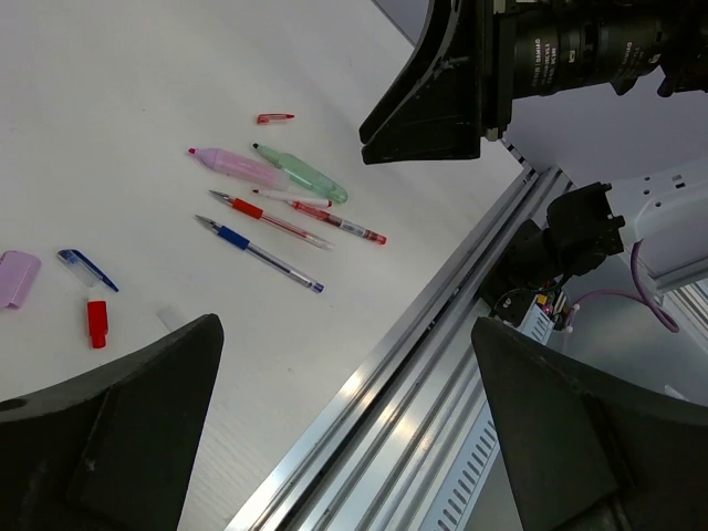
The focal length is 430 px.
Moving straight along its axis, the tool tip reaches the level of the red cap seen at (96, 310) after 0.098m.
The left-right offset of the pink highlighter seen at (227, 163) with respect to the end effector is 0.128m left.
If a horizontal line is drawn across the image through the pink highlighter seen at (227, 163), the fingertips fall below it.
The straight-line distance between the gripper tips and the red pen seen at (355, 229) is 0.336m.
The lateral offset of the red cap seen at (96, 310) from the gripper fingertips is 0.189m left.
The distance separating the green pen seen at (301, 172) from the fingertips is 0.351m.
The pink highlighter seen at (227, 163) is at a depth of 0.428m.
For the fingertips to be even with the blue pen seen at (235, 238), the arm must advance 0.200m.
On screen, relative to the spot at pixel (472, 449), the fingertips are higher.
